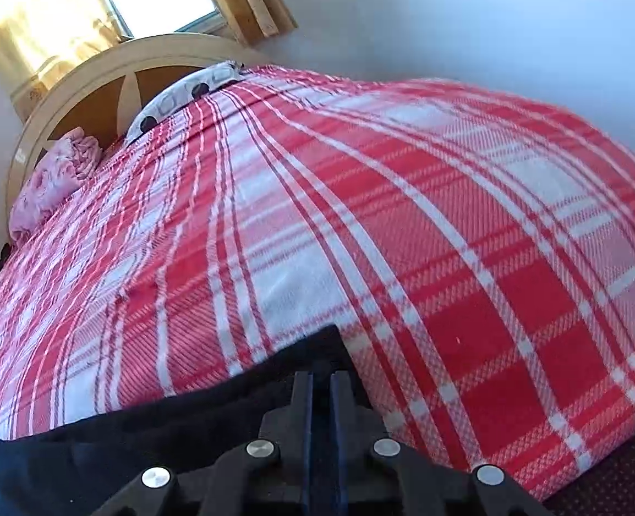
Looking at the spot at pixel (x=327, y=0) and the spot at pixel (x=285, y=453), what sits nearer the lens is the spot at pixel (x=285, y=453).
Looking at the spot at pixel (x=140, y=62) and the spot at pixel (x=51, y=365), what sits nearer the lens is the spot at pixel (x=51, y=365).
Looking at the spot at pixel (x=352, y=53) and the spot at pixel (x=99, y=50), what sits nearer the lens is the spot at pixel (x=99, y=50).
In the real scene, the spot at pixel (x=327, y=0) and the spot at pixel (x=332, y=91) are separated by 1.43 m, point to point.
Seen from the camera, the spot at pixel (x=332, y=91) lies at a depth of 0.61 m.
